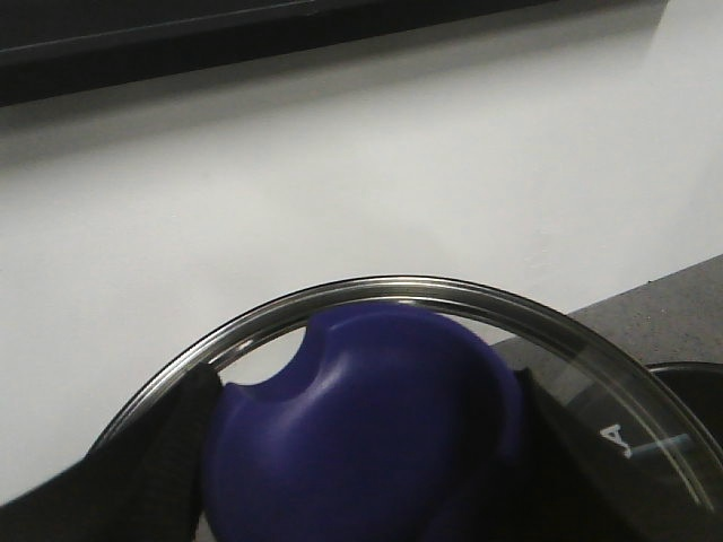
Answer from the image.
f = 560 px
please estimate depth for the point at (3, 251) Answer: Approximately 0.312 metres
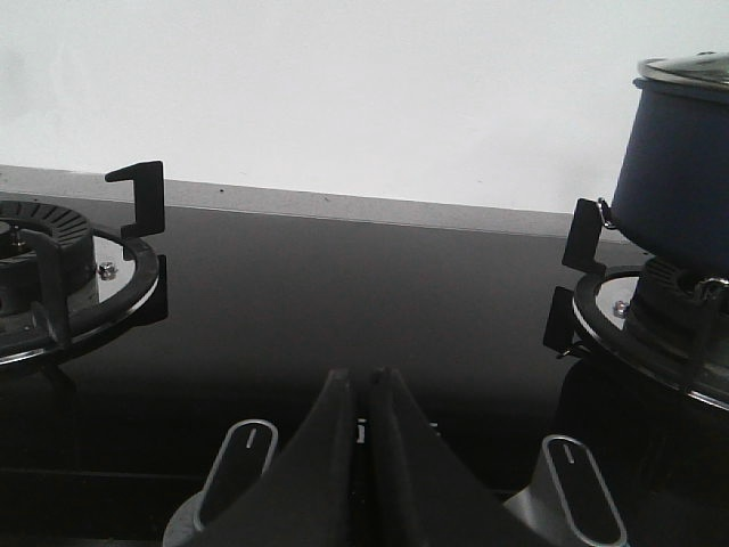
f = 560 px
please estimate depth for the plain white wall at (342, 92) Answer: Approximately 0.531 metres
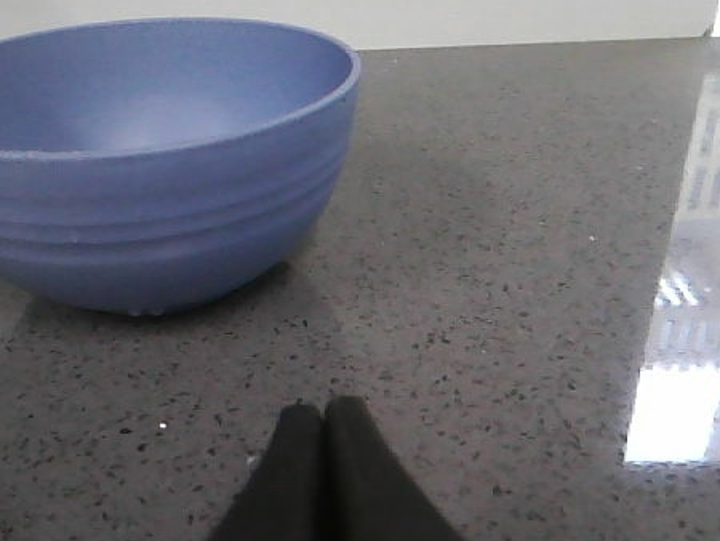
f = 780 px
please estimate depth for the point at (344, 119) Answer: Approximately 0.228 metres
